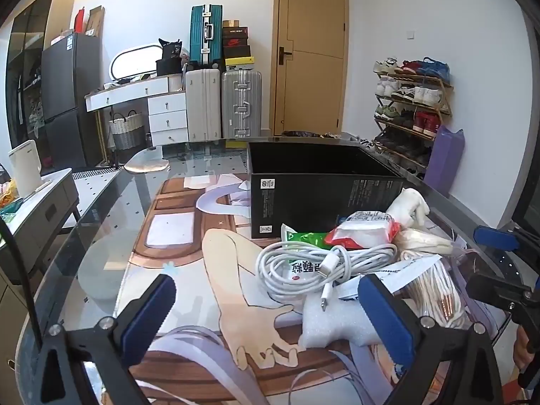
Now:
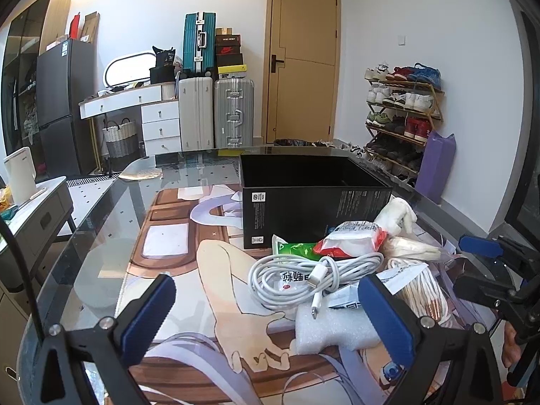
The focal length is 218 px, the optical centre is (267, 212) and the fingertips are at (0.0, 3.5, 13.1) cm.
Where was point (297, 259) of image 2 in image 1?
[307, 247]
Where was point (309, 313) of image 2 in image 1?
[317, 304]
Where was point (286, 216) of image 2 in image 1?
[296, 205]
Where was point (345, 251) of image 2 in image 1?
[357, 242]
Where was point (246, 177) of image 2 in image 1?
[254, 163]
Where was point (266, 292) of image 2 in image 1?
[275, 281]
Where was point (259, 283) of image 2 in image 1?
[267, 272]
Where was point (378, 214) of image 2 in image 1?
[390, 205]
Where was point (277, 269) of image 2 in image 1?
[287, 256]
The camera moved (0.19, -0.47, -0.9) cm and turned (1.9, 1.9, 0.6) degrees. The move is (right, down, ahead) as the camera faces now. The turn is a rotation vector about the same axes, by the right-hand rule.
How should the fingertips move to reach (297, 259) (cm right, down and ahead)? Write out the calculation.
In image 1: (307, 247)
Lens distortion: small
Without the rotation = (307, 247) rotated by (-1.9, -1.9, -0.6) degrees = (300, 254)
Parallax in y = 254 - 259 = -5 px, too small to triangulate
Estimated depth ≈ 16.6 cm
Right of the camera = (x - centre x) · depth / focal length = (297 - 267) · 16.6 / 218 = 2.3 cm
Down from the camera = (y - centre y) · depth / focal length = (259 - 212) · 16.6 / 218 = 3.6 cm
Offset = (right, down, depth) - fingertips = (2.3, 3.6, 16.6) - (0.0, 3.5, 13.1) = (2.3, 0.1, 3.5) cm
If I closed now, would that point be between the fingertips? no
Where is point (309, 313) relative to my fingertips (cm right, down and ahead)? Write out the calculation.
In image 1: (317, 304)
Lens distortion: small
Without the rotation = (317, 304) rotated by (-1.9, -1.9, -0.6) degrees = (311, 311)
Parallax in x = 311 - 309 = 2 px, too small to triangulate
Estimated depth ≈ 14.2 cm
Right of the camera ≈ 2.9 cm
Down from the camera ≈ 7.2 cm
Offset = (right, down, depth) - fingertips = (2.9, 7.2, 14.2) - (0.0, 3.5, 13.1) = (2.9, 3.7, 1.1) cm
If I closed now, would that point be between the fingertips? no
